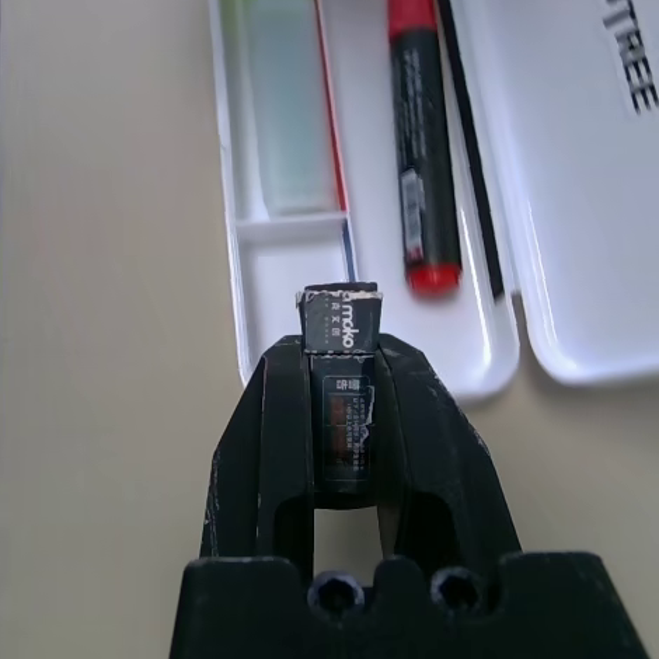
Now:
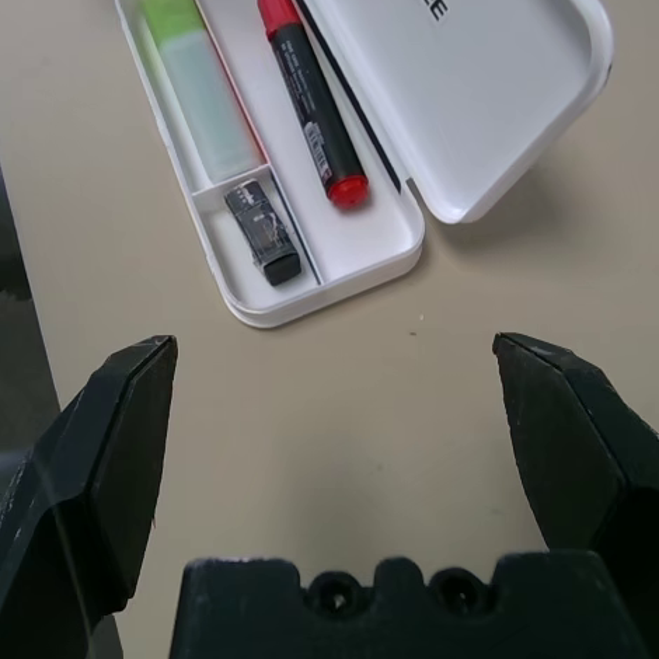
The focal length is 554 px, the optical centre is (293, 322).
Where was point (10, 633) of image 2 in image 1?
on the gripper
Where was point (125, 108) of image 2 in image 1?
[181, 65]
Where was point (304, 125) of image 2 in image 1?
[404, 172]
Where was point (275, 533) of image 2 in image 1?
out of view
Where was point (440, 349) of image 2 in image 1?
hidden
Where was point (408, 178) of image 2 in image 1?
[516, 292]
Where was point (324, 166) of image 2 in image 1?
[415, 239]
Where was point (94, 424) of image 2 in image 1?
on the gripper
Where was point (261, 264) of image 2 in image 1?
hidden
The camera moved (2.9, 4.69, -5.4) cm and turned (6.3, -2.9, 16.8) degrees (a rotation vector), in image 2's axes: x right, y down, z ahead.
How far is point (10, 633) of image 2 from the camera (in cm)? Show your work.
In image 1: it moves with the camera, so can't triangulate
Depth by eye ≈ 6.4 cm
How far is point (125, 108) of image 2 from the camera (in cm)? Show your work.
In image 1: (181, 65)
Lens distortion: small
Corrected for the turn = (181, 65) rotated by (-6.3, 2.9, -16.8) degrees = (156, 174)
Parallax in y = 174 − 108 = 66 px
Pixels from centre = 174 − 322 = -148 px
Depth = (focal length × move down − pixels from centre × move ahead) ÷ parallax = (554 × 4.69 − (-148) × (-5.4)) ÷ 66 = (2598.26 − 799.2) ÷ 66 = 1799.06 ÷ 66 = 27.3 cm
